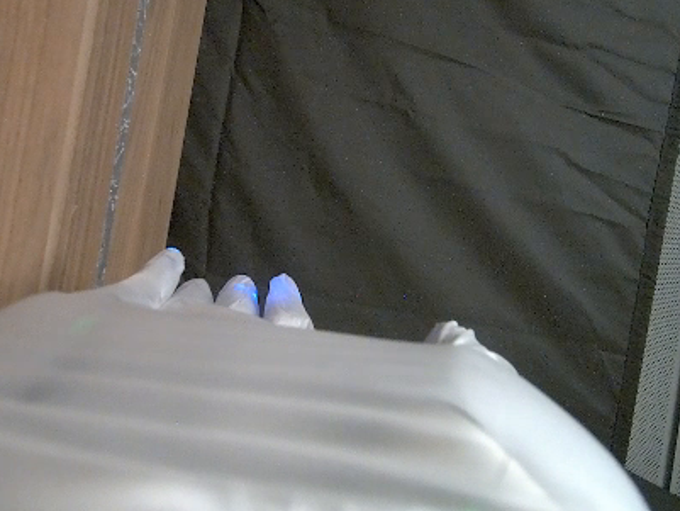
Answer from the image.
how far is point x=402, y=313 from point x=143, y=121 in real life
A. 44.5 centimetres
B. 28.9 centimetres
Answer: A
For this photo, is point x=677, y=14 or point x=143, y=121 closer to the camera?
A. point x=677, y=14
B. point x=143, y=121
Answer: B
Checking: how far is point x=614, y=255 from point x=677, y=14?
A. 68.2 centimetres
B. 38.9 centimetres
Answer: B
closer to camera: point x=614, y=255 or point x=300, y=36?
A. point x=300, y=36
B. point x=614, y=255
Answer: A
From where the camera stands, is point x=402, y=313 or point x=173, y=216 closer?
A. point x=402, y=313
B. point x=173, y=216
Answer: B
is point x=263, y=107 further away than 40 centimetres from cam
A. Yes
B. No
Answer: A
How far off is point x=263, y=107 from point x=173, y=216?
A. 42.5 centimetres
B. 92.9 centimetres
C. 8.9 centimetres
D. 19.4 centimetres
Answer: D
